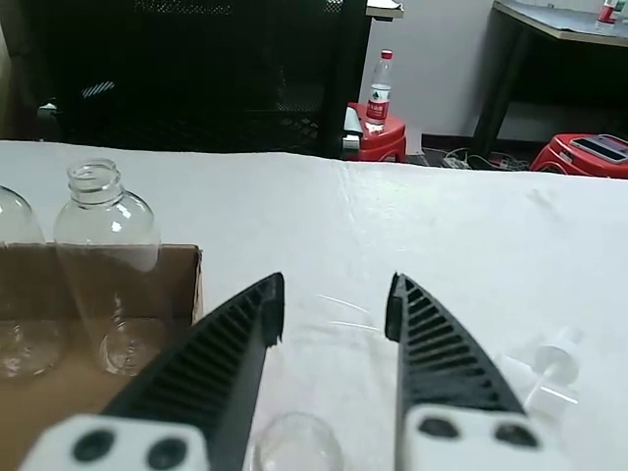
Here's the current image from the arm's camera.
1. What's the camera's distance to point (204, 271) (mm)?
~310 millimeters
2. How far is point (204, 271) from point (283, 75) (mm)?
~383 millimeters
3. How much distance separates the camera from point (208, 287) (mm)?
~296 millimeters
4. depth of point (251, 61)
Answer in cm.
~58.8 centimeters
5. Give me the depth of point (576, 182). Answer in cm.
~51.1 centimeters
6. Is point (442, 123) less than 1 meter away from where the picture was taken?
no
